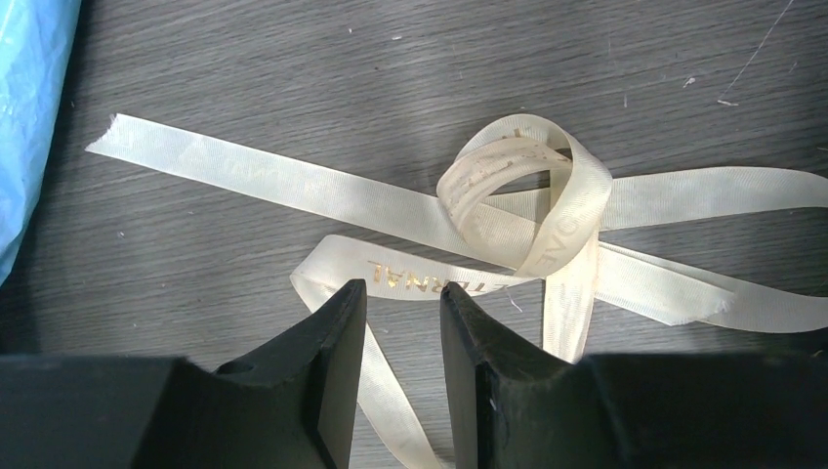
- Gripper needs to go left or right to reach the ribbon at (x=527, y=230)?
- Confirmed: right.
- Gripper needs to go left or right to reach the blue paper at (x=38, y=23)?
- Confirmed: left.
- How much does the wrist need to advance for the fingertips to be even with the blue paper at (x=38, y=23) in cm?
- That'd be 10.5 cm.
